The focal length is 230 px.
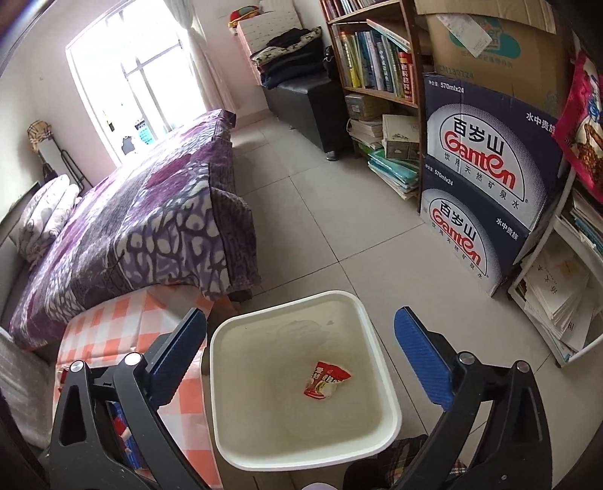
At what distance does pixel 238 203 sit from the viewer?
50.3cm

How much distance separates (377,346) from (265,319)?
0.16 metres

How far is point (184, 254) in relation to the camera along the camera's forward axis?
1.415ft

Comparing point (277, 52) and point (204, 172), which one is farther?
point (277, 52)

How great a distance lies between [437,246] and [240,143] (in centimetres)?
166.5

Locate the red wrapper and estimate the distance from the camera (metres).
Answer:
[325,384], 0.413 metres

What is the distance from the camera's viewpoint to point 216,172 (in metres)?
0.58

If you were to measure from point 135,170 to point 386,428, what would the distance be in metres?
1.32

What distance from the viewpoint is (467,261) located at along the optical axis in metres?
0.53

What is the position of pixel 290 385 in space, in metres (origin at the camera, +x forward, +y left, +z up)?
(0.440, 0.024, -0.302)

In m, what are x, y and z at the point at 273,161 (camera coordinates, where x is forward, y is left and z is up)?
(1.289, 0.163, 0.494)

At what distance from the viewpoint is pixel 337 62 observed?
73.1 cm

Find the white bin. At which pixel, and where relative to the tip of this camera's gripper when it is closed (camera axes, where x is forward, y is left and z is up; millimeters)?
[381,362], offset (103, -90, -96)

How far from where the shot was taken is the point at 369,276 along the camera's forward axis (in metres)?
0.62

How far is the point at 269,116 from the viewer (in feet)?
6.90

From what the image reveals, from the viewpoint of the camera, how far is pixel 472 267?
0.51 metres

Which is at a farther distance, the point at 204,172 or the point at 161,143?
the point at 161,143

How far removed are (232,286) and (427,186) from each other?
0.59 metres

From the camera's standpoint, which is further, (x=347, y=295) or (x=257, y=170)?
(x=257, y=170)
